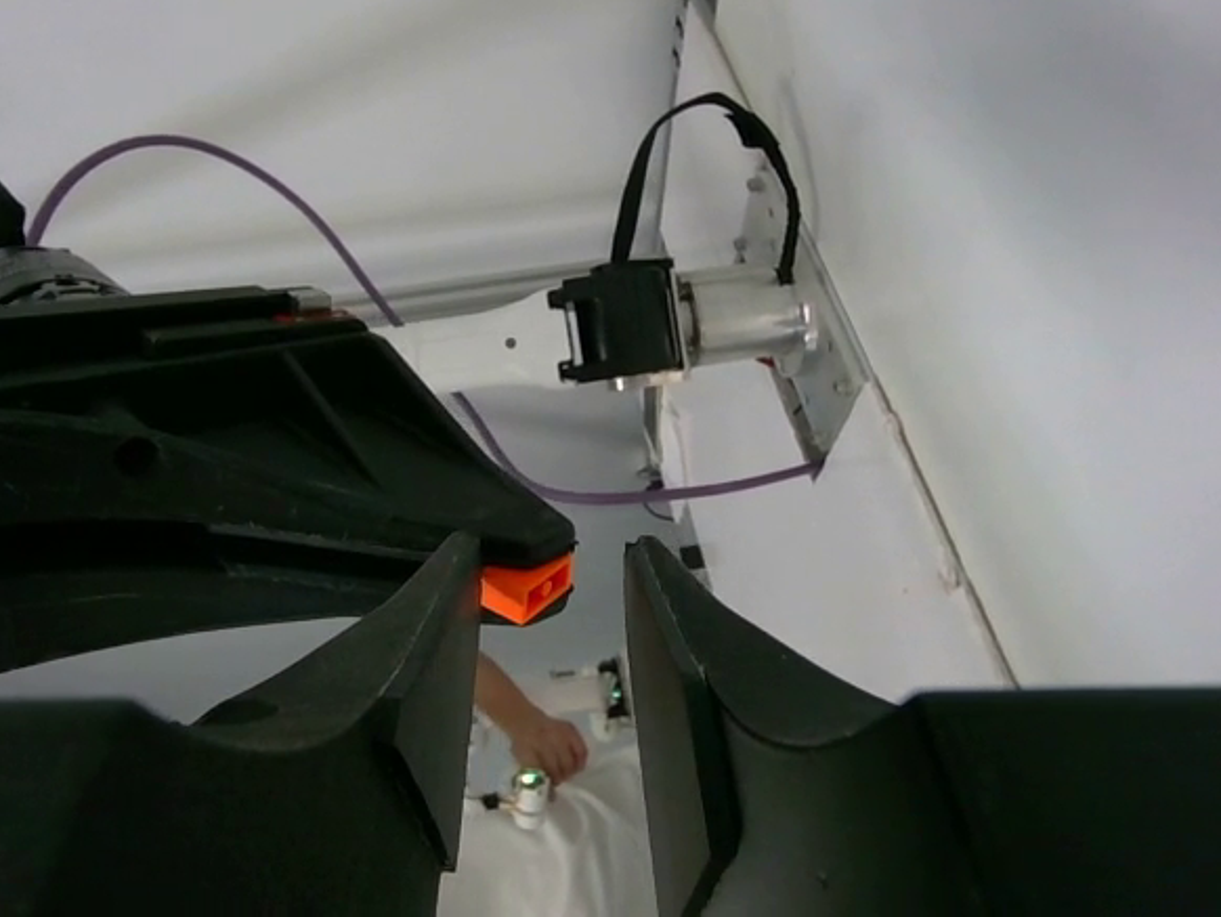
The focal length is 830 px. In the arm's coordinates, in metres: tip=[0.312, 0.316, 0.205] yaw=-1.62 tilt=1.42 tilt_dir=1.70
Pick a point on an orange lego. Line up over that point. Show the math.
Orange lego: at (527, 586)
Going straight down, the gripper lands at: (553, 543)
Gap right in the picture ~ 0.005 m (as if seen from straight overhead; perspective puts the point's pixel left of the landing spot)
Gap up in the picture ~ -0.004 m
Picture right, in the arm's axes = (cos(yaw), sin(yaw)) = (cos(-1.62), sin(-1.62)) = (-0.049, -0.999)
Picture up, in the arm's axes = (-sin(yaw), cos(yaw)) = (0.999, -0.049)
Move = gap right * picture right + gap up * picture up = 0.005 * (-0.049, -0.999) + (-0.004) * (0.999, -0.049) = (-0.004, -0.005) m
New position = tip + move = (0.312, 0.316) + (-0.004, -0.005) = (0.308, 0.311) m
Distance to move = sqrt((-0.004)**2 + (-0.005)**2) = 0.006 m
Lined up to begin with (within 0.02 m)? 0.006 < 0.02, so yes
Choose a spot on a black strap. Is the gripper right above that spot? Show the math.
Black strap: at (791, 236)
Going straight down, the gripper lands at: (553, 543)
Gap right in the picture ~ -0.284 m (as if seen from straight overhead; perspective puts the point's pixel right of the landing spot)
Gap up in the picture ~ -0.247 m (as if seen from straight overhead; perspective puts the point's pixel above the landing spot)
Picture right, in the arm's axes = (cos(yaw), sin(yaw)) = (cos(-1.62), sin(-1.62)) = (-0.049, -0.999)
Picture up, in the arm's axes = (-sin(yaw), cos(yaw)) = (0.999, -0.049)
Move = gap right * picture right + gap up * picture up = -0.284 * (-0.049, -0.999) + (-0.247) * (0.999, -0.049) = (-0.233, 0.296) m
New position = tip + move = (0.312, 0.316) + (-0.233, 0.296) = (0.079, 0.612) m
Distance to move = sqrt((-0.233)**2 + 0.296**2) = 0.377 m
Lined up (within 0.02 m)? 0.377 >= 0.02, so no
